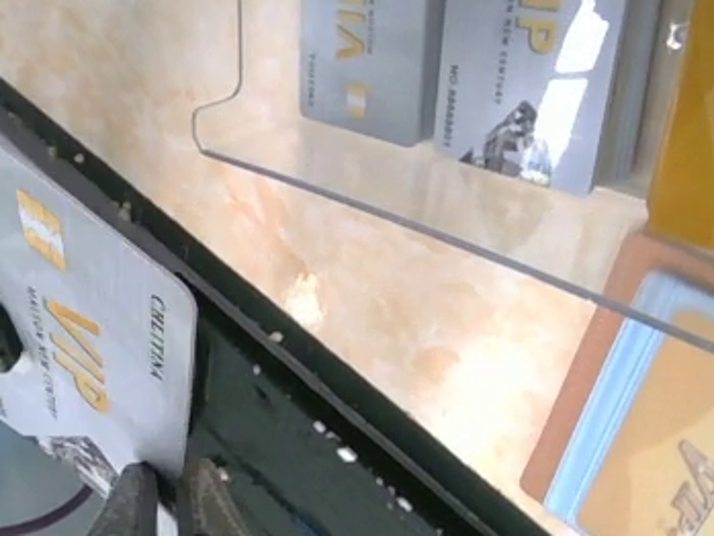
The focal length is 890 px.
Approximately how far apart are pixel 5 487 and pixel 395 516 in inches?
21.36

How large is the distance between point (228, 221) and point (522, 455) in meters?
0.170

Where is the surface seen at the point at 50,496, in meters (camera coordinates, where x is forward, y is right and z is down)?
(0.694, -0.253, 0.189)

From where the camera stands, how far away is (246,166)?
1.270ft

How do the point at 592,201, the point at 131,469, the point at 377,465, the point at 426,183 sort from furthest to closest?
the point at 377,465, the point at 426,183, the point at 592,201, the point at 131,469

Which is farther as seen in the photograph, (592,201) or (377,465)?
(377,465)

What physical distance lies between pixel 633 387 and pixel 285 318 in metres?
0.171

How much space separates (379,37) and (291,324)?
151 mm

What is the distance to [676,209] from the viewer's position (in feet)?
0.765

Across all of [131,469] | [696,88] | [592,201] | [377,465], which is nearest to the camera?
[131,469]

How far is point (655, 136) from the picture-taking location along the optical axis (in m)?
0.257

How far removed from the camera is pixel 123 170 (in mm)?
463

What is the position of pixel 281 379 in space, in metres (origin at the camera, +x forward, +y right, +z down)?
(0.418, -0.036, 0.053)

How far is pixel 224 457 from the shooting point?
46.3cm

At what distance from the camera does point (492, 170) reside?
28.0 centimetres

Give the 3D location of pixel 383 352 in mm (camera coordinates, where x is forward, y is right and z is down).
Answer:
(360, 10, 34)

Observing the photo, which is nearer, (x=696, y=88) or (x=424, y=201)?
(x=696, y=88)

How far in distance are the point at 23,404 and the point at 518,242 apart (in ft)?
0.601

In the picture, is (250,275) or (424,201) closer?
(424,201)

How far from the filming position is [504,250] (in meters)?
0.303

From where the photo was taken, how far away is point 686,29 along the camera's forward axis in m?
0.243

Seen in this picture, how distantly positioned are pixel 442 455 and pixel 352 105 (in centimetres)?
14.2

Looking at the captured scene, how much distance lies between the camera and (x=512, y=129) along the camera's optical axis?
0.271 metres
